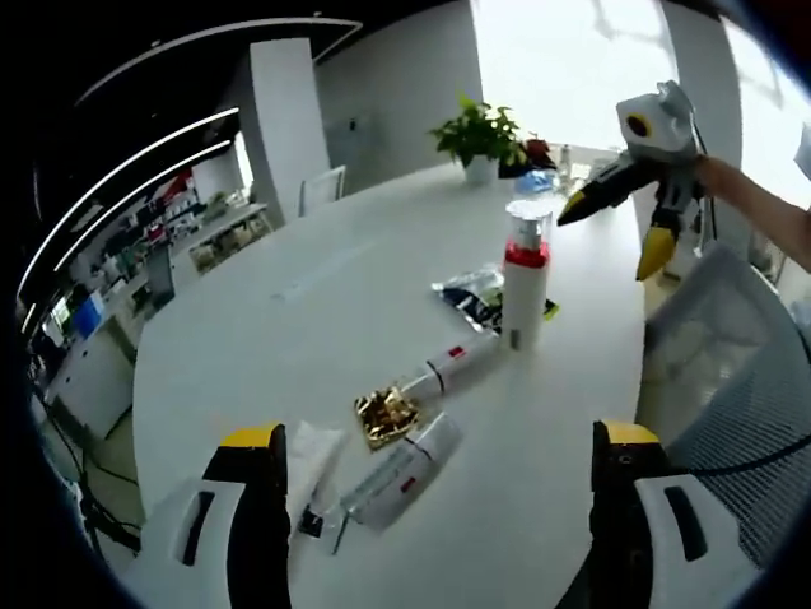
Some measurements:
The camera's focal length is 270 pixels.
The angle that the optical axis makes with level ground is 35°.
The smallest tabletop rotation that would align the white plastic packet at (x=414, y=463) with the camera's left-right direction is 46°.
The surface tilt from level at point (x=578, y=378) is 0°.
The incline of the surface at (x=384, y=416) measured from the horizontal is 2°.
